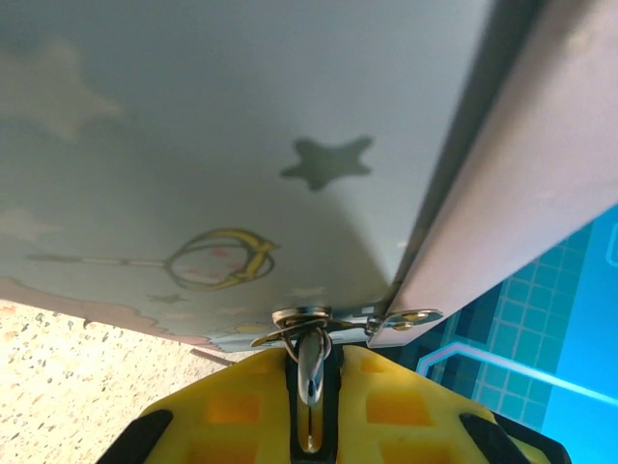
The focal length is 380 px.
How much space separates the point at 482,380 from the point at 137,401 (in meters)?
0.59

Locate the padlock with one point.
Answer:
[309,362]

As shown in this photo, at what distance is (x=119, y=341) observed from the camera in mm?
169

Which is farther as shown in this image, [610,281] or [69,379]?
[610,281]

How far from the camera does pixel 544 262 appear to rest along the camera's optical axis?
2.078 ft

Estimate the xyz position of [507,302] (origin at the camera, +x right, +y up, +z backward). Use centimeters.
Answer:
(33.7, -12.0, -63.4)

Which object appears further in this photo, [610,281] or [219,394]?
[610,281]

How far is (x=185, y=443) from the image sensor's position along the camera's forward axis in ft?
0.19

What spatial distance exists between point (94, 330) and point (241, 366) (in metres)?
0.10

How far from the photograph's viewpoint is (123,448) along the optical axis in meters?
0.05

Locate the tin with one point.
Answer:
[240, 145]

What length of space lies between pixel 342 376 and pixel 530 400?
0.68 m

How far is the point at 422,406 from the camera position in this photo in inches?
2.66

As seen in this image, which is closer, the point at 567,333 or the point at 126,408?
the point at 126,408

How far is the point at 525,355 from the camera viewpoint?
61.5 centimetres

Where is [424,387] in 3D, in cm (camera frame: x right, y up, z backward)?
(2.2, -2.9, -7.0)

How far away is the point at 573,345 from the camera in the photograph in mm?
604

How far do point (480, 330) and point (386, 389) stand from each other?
0.64 meters

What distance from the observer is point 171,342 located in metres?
0.22

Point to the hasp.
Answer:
[305,317]
